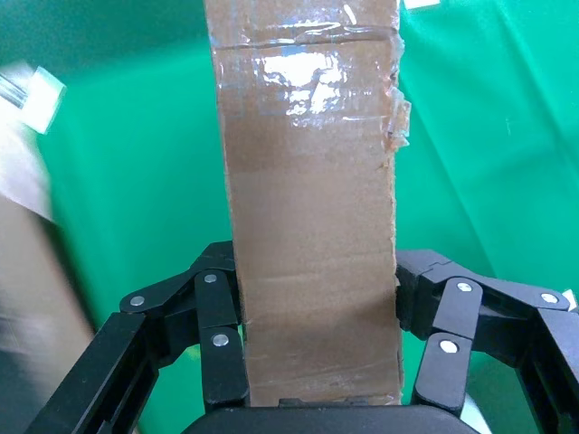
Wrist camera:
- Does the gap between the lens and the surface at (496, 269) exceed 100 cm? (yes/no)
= No.
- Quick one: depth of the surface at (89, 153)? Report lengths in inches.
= 18.6
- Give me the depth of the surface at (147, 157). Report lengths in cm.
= 49.5
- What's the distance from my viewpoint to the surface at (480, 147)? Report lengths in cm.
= 66.4
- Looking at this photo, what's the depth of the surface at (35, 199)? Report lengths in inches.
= 17.7
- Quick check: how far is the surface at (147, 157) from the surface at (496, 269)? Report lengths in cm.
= 56.3
